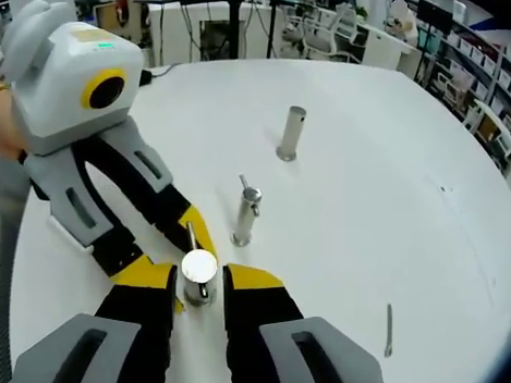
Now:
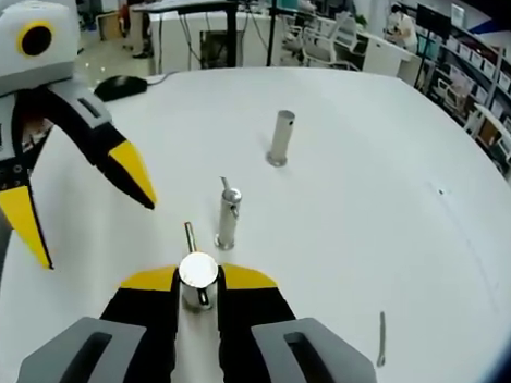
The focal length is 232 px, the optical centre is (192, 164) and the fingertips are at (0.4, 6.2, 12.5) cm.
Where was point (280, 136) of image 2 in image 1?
[291, 131]
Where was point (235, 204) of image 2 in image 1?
[256, 202]
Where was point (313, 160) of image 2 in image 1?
[322, 156]
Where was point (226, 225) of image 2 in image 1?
[243, 223]
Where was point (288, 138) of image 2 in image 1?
[298, 134]
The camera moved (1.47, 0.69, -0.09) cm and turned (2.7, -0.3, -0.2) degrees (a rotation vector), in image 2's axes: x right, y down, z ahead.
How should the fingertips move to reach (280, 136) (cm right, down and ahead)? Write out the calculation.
In image 1: (291, 131)
Lens distortion: too large to triangulate
Depth by eye ≈ 23.7 cm
Right of the camera ≈ 9.5 cm
Down from the camera ≈ -3.1 cm
From the fingertips = (right, down, depth) − fingertips = (9.5, -3.1, 23.7) − (0.4, 6.2, 12.5) = (9.1, -9.3, 11.2) cm
Between the fingers? no
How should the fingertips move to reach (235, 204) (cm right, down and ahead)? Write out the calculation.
In image 1: (256, 202)
Lens distortion: small
With the camera's turn undone = (256, 202) rotated by (-2.7, 0.3, 0.2) degrees = (258, 214)
Disparity in x = 258 − 235 = 23 px
Pixels from centre = 258 − 192 = 66 px
Depth = (focal length × move right − pixels from centre × move ahead) / disparity = (232 × 1.47 − 66 × (-0.09)) / 23 = (341.04 − (-5.94)) / 23 = 346.98 / 23 = 15.1 cm
Right of the camera = (x − centre x) × depth / focal length = (235 − 192) × 15.1 / 232 = 2.8 cm
Down from the camera = (y − centre y) × depth / focal length = (204 − 164) × 15.1 / 232 = 2.6 cm
From the fingertips = (right, down, depth) − fingertips = (2.8, 2.6, 15.1) − (0.4, 6.2, 12.5) = (2.4, -3.6, 2.6) cm
Between the fingers? no
